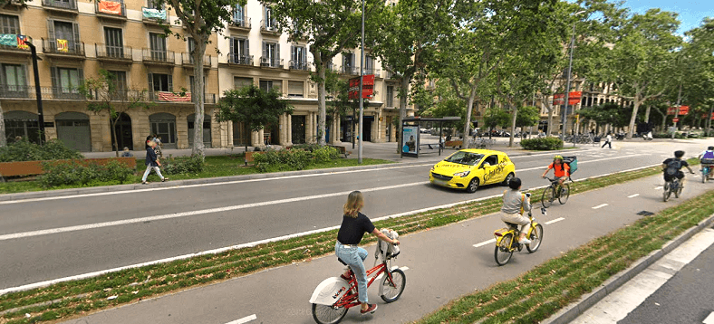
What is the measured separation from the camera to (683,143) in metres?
41.7

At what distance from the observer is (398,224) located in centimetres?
770

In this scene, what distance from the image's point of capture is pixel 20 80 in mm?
22797

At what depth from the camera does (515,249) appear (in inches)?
230

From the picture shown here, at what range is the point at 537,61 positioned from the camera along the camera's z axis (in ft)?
87.2

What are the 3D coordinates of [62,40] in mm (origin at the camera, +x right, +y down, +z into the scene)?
(-21185, -8781, 22984)

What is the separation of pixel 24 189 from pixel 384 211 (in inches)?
477

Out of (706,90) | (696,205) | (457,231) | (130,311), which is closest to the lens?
(130,311)

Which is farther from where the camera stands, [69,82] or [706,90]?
[706,90]

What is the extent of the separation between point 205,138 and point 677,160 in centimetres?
3074

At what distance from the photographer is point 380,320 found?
407cm

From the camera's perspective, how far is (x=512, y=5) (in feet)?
65.7

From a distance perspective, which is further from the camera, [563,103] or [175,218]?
[563,103]

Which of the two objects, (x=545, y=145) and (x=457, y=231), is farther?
(x=545, y=145)

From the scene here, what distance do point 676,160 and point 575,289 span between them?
371 inches

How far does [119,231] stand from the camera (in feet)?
23.8

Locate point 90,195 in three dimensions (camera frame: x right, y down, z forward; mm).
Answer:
(-9038, 1120, 10805)

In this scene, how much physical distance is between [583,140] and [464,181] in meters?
36.4

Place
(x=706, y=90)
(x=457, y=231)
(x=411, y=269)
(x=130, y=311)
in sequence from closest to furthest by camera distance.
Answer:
(x=130, y=311) < (x=411, y=269) < (x=457, y=231) < (x=706, y=90)

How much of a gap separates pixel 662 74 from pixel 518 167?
3985 centimetres

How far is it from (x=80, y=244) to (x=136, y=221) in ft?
5.08

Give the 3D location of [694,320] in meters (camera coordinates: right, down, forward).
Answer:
(4.51, 2.13, 4.27)

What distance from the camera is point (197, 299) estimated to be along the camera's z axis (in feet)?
14.5
